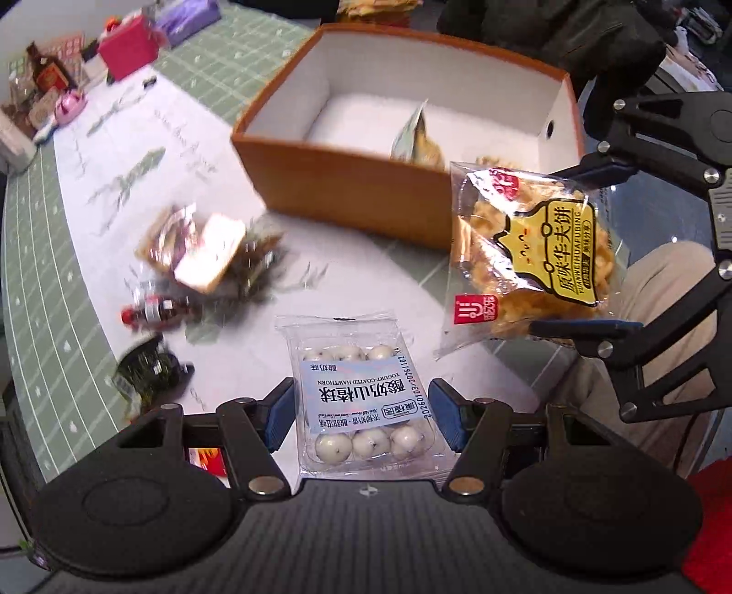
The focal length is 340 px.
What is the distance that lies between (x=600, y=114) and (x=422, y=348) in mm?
850

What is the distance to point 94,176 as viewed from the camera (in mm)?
402

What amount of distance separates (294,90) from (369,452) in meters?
0.352

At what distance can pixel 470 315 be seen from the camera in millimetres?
150

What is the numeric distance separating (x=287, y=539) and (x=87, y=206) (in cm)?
57.9

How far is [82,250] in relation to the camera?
35.7 centimetres

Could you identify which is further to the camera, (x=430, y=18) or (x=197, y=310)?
(x=430, y=18)

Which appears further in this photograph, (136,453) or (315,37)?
(315,37)

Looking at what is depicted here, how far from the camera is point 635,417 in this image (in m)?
0.094

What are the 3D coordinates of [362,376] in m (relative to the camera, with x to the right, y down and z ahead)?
(-0.002, 0.031, 0.146)

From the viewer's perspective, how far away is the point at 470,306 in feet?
0.488

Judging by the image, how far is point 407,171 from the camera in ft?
0.752

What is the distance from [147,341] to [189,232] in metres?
0.119

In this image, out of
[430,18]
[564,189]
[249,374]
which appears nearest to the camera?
[564,189]

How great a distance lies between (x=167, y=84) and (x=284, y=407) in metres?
0.674

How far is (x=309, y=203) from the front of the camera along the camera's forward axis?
0.311m

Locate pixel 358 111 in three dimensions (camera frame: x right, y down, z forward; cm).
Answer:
(-1.3, -25.4, 39.2)

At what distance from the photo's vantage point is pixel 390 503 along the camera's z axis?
0.055 m

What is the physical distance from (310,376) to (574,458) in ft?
0.360

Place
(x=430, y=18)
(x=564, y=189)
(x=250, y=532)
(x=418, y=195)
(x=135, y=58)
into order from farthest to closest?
(x=430, y=18), (x=135, y=58), (x=418, y=195), (x=564, y=189), (x=250, y=532)

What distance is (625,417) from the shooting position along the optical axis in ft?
0.326

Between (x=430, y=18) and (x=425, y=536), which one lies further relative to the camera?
(x=430, y=18)

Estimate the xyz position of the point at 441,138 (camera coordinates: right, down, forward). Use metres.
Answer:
(0.090, -0.205, 0.374)
